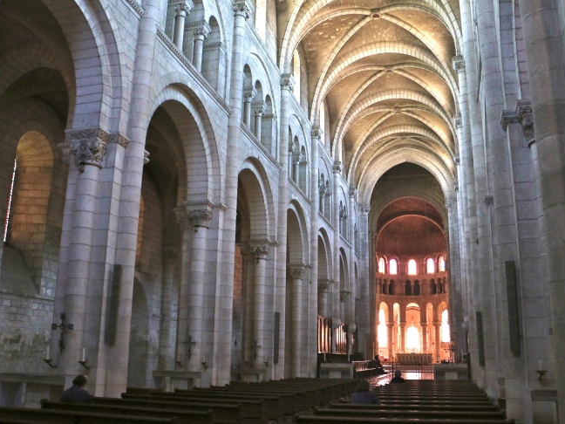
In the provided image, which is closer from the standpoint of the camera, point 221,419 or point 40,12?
point 221,419

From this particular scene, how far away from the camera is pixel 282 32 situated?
86.0ft

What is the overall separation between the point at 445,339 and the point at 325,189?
31740 mm

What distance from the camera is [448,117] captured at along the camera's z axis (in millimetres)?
37223

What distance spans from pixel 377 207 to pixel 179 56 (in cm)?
4062

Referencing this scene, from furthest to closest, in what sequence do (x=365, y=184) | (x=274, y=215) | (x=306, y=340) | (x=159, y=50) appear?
1. (x=365, y=184)
2. (x=306, y=340)
3. (x=274, y=215)
4. (x=159, y=50)

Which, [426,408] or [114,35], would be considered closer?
[426,408]

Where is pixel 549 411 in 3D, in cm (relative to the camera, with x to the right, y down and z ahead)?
(434, 324, 954)

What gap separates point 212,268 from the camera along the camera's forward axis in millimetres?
17648

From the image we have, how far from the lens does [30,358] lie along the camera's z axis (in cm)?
1764

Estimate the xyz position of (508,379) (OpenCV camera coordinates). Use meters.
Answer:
(4.48, 3.30, 11.60)

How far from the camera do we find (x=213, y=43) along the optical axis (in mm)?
18522

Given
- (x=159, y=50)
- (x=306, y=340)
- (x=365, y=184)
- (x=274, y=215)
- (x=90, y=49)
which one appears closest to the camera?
(x=90, y=49)

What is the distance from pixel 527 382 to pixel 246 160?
13283 millimetres

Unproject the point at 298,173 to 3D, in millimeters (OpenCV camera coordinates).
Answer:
(833, -2005, 30168)

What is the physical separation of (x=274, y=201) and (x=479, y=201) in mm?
8841

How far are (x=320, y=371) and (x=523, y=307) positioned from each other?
19920mm

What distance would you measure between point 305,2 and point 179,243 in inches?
488

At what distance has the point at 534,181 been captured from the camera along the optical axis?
438 inches

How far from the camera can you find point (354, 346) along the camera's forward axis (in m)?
42.8

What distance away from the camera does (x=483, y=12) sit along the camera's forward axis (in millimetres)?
14145

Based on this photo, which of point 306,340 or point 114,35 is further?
point 306,340

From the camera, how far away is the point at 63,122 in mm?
19958
